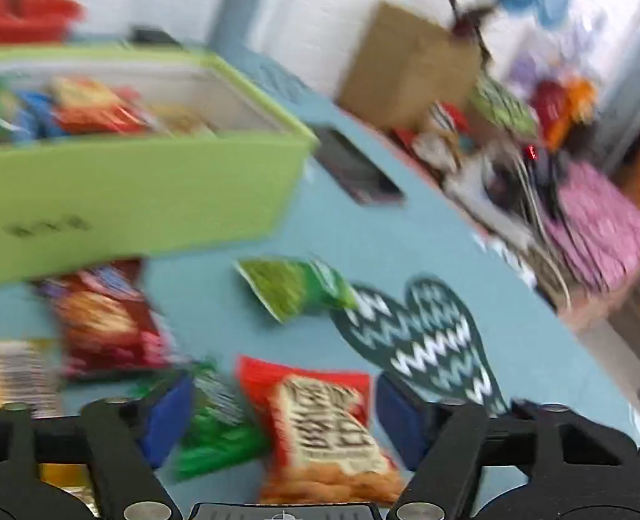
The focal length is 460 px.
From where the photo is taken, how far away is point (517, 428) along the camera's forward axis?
9.1cm

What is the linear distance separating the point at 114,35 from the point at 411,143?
0.589 metres

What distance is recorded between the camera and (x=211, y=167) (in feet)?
0.884

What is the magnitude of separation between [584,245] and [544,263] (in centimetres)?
32.9

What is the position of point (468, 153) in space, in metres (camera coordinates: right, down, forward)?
(0.300, -0.214, 0.885)

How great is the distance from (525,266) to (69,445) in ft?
2.359

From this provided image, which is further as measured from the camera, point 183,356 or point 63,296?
point 183,356

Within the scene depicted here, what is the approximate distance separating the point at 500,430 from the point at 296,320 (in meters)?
0.221

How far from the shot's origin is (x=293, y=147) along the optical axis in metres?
0.302

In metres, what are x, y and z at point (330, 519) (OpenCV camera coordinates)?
(0.002, 0.038, 0.060)

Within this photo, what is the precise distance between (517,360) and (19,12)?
26.95 inches

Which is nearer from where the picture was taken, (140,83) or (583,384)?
(140,83)

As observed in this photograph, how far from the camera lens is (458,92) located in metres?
0.958

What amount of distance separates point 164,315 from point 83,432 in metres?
0.186

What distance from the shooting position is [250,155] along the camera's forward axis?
0.281m

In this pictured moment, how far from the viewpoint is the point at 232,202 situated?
0.302m

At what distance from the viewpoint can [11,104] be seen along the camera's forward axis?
216mm

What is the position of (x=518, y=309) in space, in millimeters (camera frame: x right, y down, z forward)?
(204, 50, 443)

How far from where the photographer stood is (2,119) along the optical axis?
0.209m

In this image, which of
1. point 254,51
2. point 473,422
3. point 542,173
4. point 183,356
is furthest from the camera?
point 542,173

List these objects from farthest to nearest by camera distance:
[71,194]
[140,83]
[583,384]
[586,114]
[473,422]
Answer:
1. [586,114]
2. [583,384]
3. [140,83]
4. [71,194]
5. [473,422]

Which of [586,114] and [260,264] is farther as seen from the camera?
[586,114]

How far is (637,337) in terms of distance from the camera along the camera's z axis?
84.67 inches
